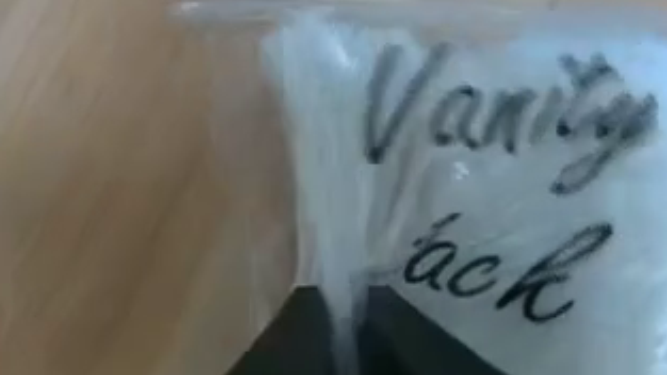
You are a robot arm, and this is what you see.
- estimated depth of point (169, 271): 4.4 in
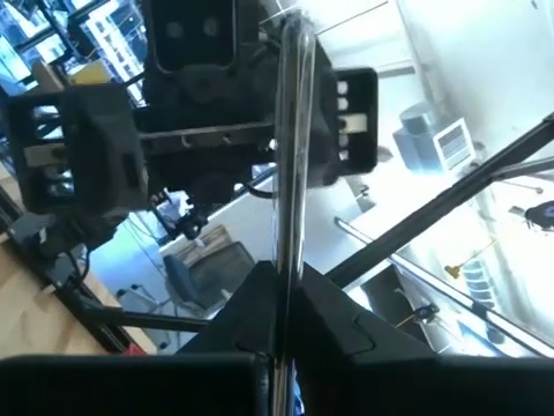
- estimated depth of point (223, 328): 2.5 in
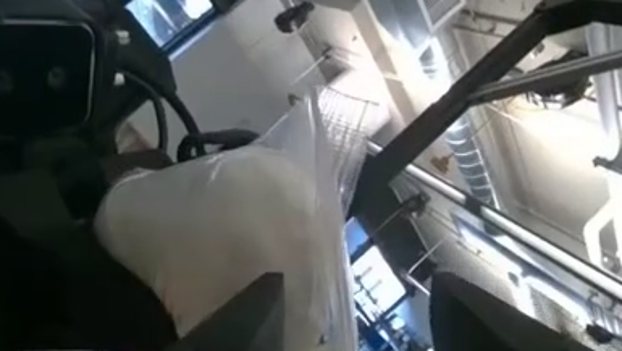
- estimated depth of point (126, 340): 5.7 in
